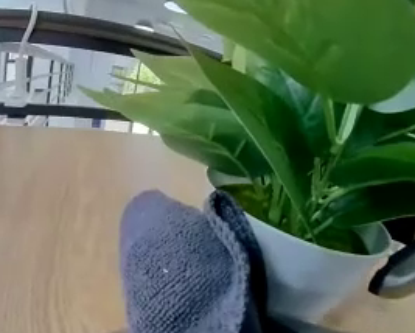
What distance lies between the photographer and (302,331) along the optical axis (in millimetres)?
73

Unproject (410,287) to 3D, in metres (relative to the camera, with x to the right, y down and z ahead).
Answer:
(0.124, 0.069, 0.101)

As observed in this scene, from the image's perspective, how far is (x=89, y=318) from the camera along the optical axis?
12.2 cm

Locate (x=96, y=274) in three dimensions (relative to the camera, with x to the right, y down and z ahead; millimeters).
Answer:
(-85, 79, 157)

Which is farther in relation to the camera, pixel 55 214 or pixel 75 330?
pixel 55 214

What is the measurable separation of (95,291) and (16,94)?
614mm

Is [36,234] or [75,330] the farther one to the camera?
[36,234]

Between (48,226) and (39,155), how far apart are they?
0.20 m

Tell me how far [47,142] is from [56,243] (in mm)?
297

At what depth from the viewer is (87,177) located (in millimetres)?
302

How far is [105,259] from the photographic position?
0.17m

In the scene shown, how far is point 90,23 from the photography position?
0.52 meters

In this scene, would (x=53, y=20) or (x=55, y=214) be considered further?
(x=53, y=20)

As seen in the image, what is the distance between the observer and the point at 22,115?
0.53 metres

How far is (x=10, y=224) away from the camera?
0.18 meters

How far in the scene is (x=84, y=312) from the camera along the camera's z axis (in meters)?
0.12

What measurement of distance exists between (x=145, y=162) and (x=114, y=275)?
0.875 ft
